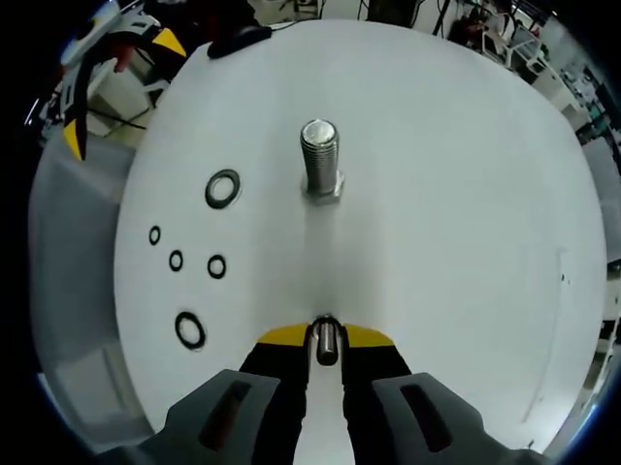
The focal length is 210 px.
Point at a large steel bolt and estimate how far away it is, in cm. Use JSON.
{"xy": [320, 160], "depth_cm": 9.7}
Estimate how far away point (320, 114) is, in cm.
16.4
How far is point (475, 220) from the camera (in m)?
0.140
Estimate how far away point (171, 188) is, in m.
0.160
